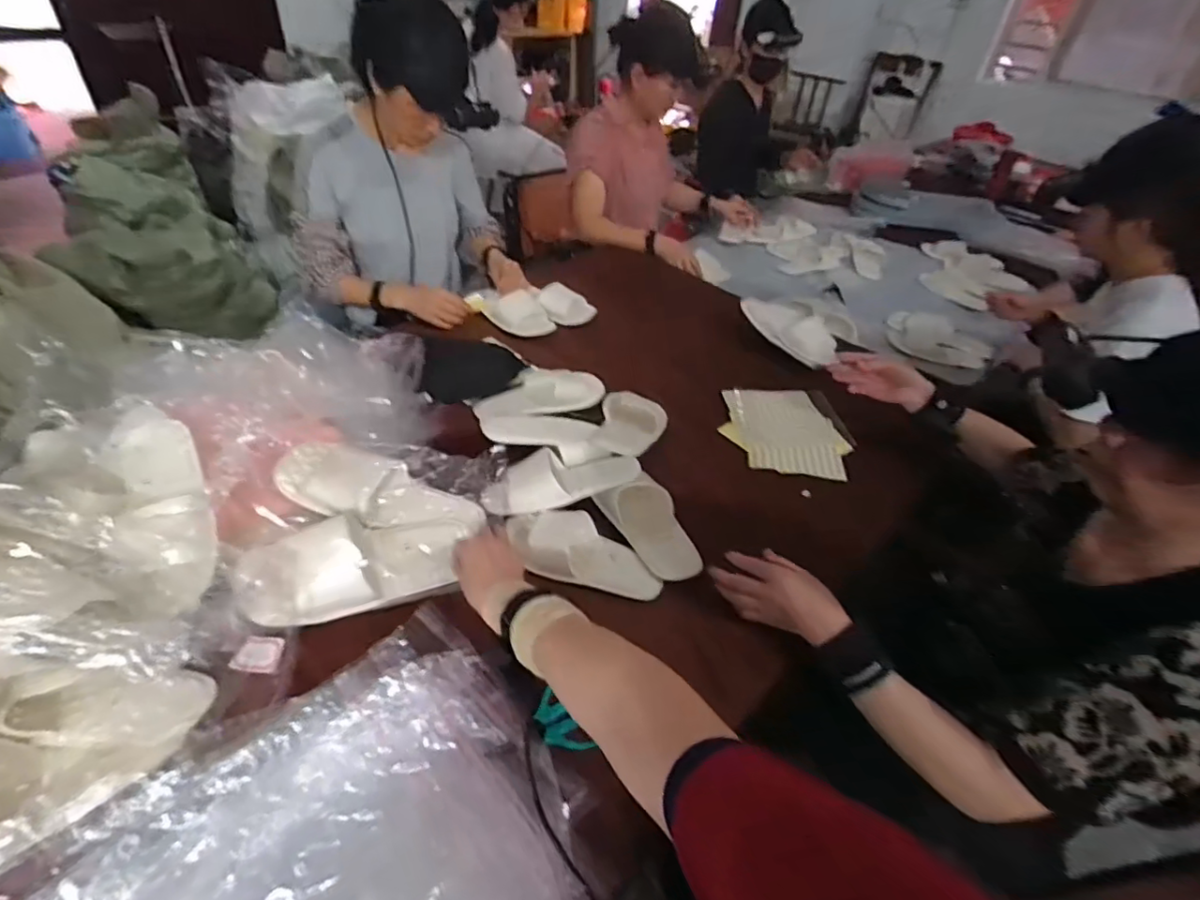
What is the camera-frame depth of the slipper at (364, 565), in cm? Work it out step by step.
Opposite edges: (233, 594), (468, 531)
Real size across the line of sight ≈ 29.5 cm
Size in pixels = √((468 - 233)² + (594 - 531)²) = 243 px
Focal length ≈ 590 px
Depth = focal length × real size / size in pixels = 590 × 29.5 / 243 = 71.6 cm
